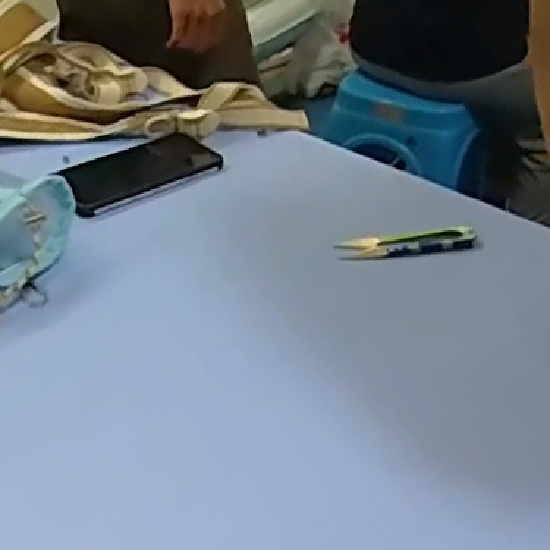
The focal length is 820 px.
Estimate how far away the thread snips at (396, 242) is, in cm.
69.0
